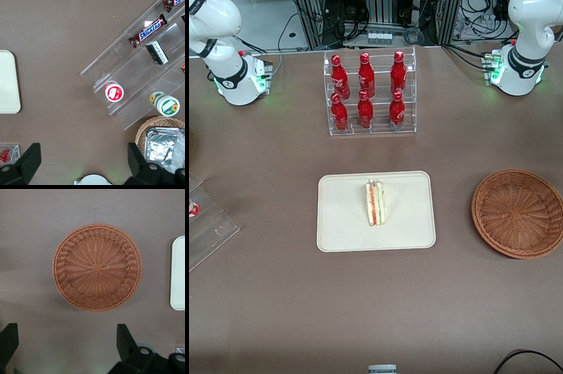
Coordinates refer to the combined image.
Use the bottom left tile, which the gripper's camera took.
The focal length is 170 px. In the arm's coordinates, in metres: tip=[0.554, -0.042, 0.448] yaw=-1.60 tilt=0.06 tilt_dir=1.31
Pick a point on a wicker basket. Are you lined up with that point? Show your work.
Wicker basket: at (97, 267)
Going straight down, the gripper lands at: (84, 268)
Offset right in the picture ~ 0.047 m
Offset up in the picture ~ 0.004 m
Picture right, in the arm's axes = (cos(yaw), sin(yaw)) = (cos(-1.60), sin(-1.60)) = (-0.029, -1.000)
Picture up, in the arm's axes = (-sin(yaw), cos(yaw)) = (1.000, -0.029)
Move = offset right * picture right + offset up * picture up = 0.047 * (-0.029, -1.000) + 0.004 * (1.000, -0.029) = (0.003, -0.047) m
New position = tip + move = (0.554, -0.042) + (0.003, -0.047) = (0.557, -0.089) m
Distance to move = sqrt(0.003**2 + (-0.047)**2) = 0.047 m
Lined up (within 0.02 m)? 0.047 >= 0.02, so no
